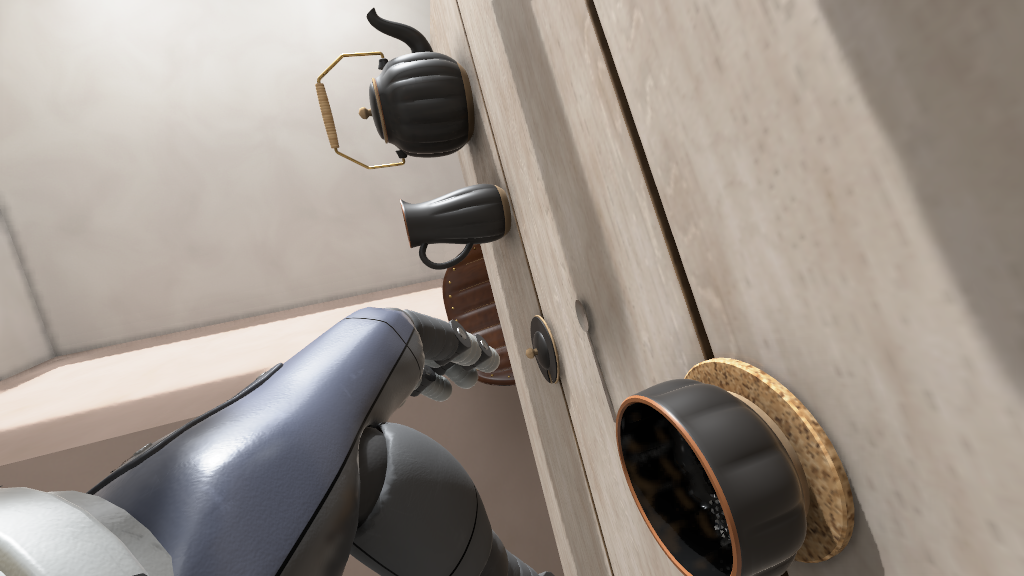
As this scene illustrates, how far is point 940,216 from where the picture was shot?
0.383ft

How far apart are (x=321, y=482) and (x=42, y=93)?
3072mm

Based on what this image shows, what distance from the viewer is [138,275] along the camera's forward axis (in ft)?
6.877

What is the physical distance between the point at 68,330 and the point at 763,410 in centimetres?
305.2

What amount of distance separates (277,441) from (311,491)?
11 millimetres

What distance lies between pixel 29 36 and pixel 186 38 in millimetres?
644

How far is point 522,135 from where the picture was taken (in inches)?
17.29

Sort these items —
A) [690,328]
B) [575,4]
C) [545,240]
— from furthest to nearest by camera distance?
[545,240]
[575,4]
[690,328]

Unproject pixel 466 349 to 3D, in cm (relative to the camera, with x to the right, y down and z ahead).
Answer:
(-2.1, 2.8, 18.1)

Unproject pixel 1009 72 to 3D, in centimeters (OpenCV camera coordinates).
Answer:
(12.5, -5.4, 9.9)

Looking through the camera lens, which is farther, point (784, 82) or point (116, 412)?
point (116, 412)

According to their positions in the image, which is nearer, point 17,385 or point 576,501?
point 576,501

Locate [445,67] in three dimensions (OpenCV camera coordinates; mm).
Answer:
(-98, -326, 582)

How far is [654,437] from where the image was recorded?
24.1cm

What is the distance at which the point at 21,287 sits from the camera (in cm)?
193.8

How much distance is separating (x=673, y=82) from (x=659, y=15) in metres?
0.036

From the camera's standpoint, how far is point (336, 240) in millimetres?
2338

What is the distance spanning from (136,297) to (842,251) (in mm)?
2894

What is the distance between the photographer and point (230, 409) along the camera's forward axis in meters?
0.079

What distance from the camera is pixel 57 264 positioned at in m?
2.000

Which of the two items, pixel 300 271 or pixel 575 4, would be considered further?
pixel 300 271

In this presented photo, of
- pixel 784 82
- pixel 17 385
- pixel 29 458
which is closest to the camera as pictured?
pixel 784 82

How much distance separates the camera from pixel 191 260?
7.064 ft
